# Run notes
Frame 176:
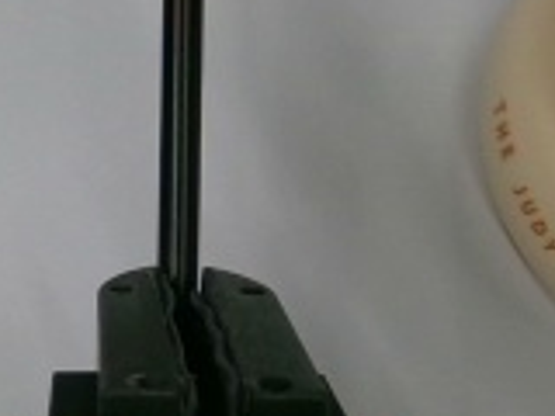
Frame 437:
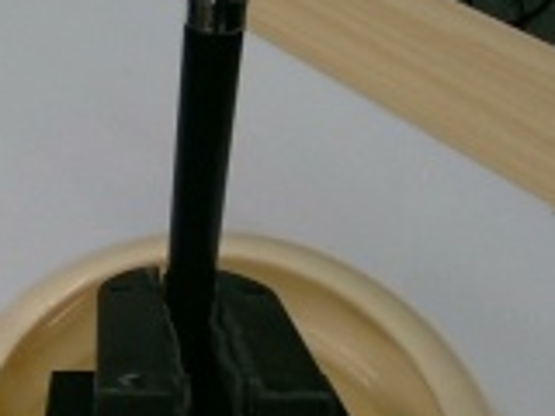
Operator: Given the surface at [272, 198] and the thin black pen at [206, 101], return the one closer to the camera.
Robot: the thin black pen at [206, 101]
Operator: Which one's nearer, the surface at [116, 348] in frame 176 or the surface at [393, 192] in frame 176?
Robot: the surface at [116, 348] in frame 176
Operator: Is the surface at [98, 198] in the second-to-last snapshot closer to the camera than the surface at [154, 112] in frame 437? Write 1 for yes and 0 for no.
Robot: 1
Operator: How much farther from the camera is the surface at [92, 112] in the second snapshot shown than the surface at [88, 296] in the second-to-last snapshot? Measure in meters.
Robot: 0.129 m
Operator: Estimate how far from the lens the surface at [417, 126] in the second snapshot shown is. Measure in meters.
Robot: 0.299 m
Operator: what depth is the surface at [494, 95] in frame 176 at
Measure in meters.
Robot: 0.164 m
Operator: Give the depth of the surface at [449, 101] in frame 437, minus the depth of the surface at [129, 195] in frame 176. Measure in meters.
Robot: 0.144 m
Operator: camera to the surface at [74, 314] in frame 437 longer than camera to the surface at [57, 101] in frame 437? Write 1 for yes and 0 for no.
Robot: 0
